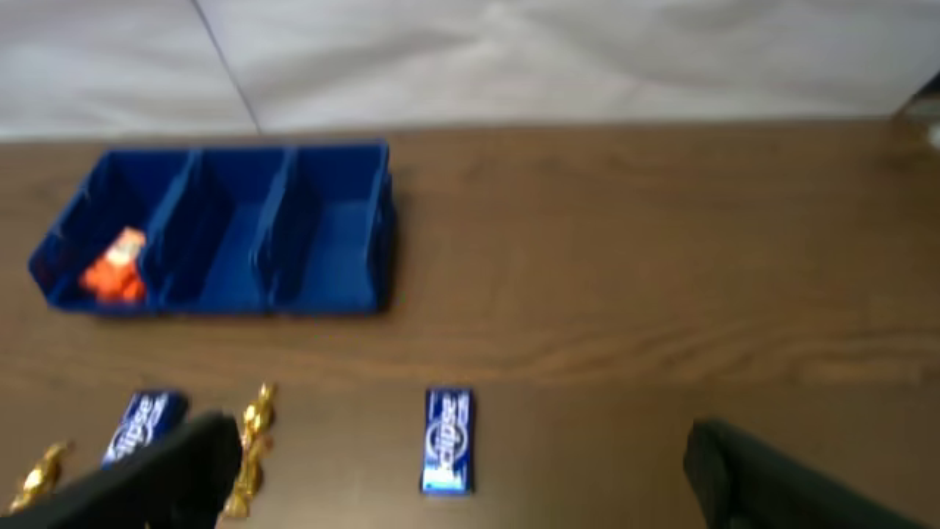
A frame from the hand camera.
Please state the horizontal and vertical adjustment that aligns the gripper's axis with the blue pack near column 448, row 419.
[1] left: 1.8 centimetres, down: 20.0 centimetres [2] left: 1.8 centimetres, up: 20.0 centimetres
1

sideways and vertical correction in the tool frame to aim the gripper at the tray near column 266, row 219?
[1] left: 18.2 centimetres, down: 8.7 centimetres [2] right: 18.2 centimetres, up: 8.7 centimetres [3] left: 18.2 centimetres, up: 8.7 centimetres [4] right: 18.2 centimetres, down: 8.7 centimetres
1

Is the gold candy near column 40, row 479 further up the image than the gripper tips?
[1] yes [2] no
2

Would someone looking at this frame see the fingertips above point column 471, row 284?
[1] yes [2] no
2

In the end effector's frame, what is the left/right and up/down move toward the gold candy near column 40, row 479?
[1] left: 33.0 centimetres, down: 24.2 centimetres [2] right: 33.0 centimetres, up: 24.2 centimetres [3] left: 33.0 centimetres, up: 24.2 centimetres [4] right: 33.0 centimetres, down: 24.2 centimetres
1

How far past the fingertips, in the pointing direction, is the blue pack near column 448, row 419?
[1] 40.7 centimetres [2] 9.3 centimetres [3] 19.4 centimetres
3

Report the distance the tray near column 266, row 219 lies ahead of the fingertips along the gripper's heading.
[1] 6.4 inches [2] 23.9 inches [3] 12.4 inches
3

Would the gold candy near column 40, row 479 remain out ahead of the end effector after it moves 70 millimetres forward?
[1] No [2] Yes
2

